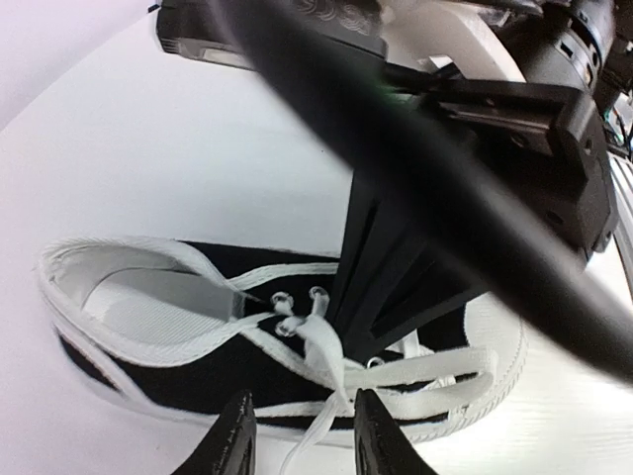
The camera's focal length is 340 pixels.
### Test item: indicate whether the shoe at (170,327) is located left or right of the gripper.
Left

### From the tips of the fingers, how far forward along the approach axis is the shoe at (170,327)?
5.2 cm

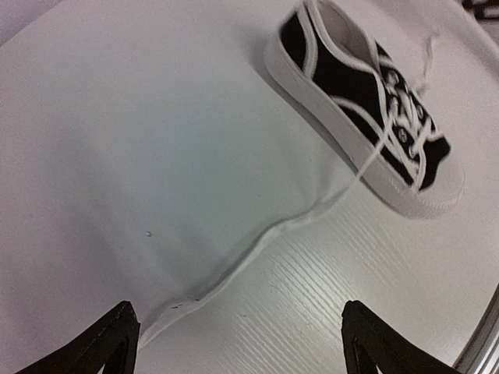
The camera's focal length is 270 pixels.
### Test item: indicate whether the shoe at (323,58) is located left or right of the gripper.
Right

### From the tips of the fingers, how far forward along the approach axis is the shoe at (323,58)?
14.7 cm

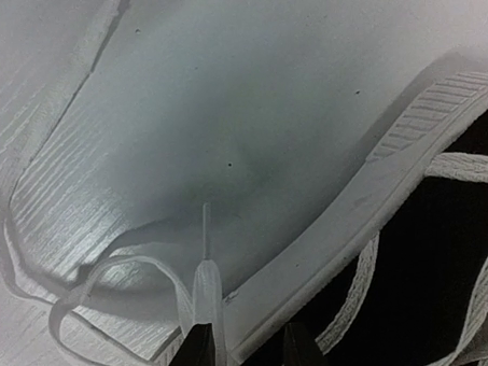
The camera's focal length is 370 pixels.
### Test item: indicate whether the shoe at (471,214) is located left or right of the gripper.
Right

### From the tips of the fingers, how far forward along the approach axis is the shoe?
0.9 cm

